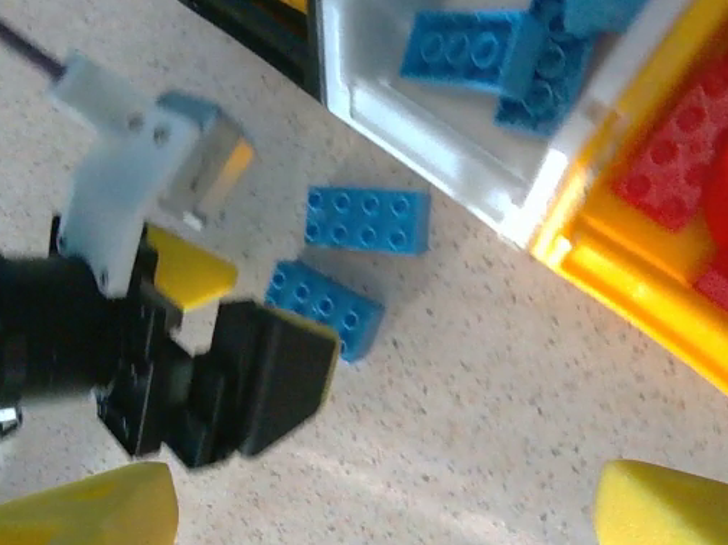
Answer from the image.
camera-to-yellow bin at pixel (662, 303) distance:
8.5 inches
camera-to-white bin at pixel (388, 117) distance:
10.1 inches
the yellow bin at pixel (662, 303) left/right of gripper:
right
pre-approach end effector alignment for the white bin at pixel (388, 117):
right: 0.1 inches, then up: 1.0 inches
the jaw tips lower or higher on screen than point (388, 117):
lower
